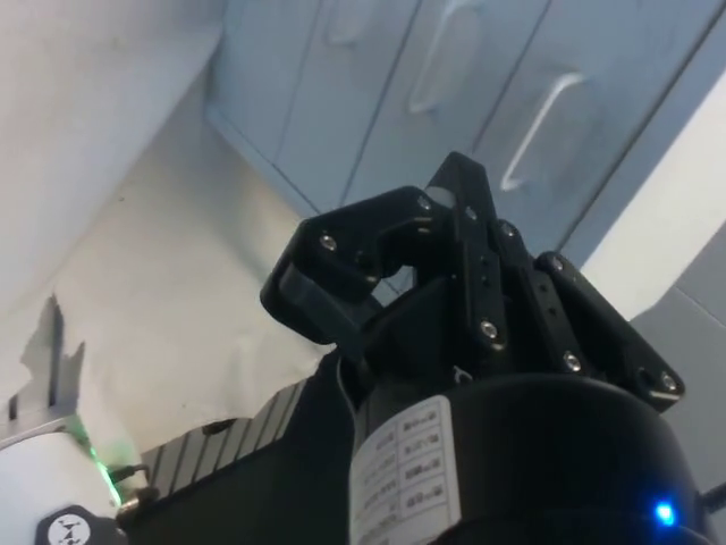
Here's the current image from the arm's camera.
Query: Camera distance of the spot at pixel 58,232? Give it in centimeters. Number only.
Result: 56.5
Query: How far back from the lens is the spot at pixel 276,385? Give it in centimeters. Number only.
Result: 105.1
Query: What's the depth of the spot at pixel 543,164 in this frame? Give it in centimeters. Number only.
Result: 36.6
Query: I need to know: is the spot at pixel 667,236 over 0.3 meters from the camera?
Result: yes
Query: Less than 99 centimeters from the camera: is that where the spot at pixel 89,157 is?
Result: yes
